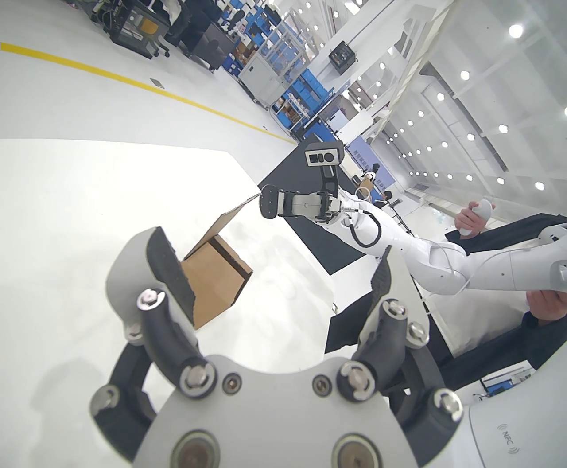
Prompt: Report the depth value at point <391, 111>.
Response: 6272 millimeters

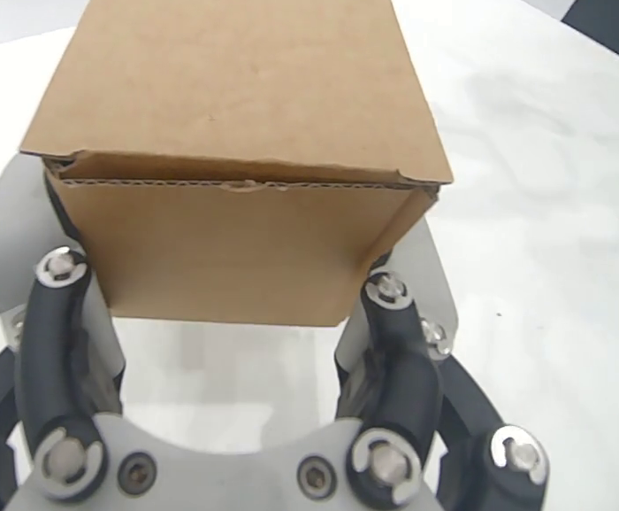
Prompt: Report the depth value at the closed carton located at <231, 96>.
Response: 83 millimeters

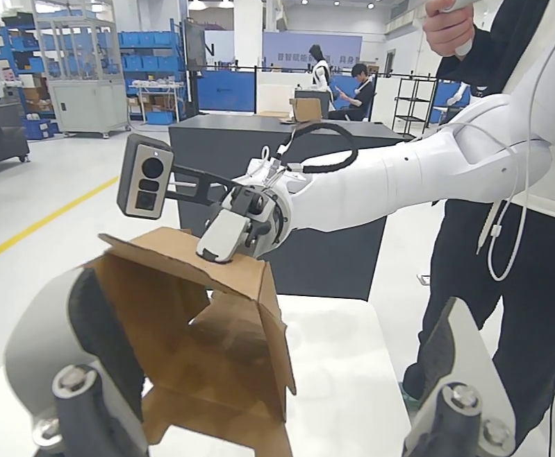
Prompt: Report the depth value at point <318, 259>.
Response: 1208 millimeters

